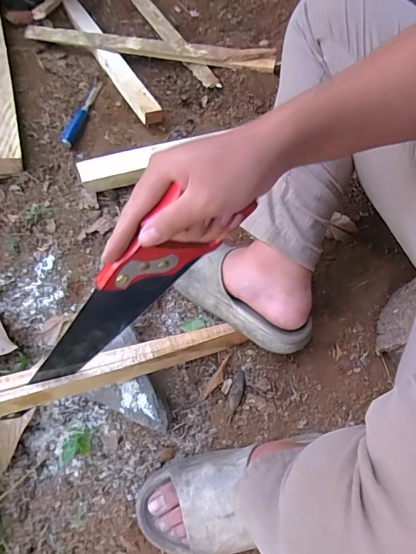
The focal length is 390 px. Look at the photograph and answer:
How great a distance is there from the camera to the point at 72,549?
1.904ft

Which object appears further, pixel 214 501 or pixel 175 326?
pixel 175 326

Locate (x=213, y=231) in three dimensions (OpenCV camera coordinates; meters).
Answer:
(0.008, -0.042, 0.358)

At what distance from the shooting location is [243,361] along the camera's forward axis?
610mm

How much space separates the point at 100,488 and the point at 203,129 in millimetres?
710

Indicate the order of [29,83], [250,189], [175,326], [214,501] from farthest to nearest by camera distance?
[29,83]
[175,326]
[214,501]
[250,189]

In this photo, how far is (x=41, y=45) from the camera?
998 mm

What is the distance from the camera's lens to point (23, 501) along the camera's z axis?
0.628m

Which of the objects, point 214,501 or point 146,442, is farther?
point 146,442

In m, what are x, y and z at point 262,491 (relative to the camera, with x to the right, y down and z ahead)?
(0.057, 0.212, 0.392)

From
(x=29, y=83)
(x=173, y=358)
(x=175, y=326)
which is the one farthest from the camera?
(x=29, y=83)

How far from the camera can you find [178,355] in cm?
58.1

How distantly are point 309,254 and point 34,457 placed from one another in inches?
20.11

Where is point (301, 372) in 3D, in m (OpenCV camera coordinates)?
(0.154, 0.153, 0.622)

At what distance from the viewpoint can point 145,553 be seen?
549 millimetres

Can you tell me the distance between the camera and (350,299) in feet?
2.187

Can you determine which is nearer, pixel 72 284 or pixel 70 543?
pixel 70 543

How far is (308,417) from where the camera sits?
0.600m

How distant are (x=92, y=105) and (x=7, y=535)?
0.797m

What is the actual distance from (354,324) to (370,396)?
11.6cm

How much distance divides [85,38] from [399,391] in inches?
40.96

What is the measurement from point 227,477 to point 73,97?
32.49 inches

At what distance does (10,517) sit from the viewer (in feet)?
2.056
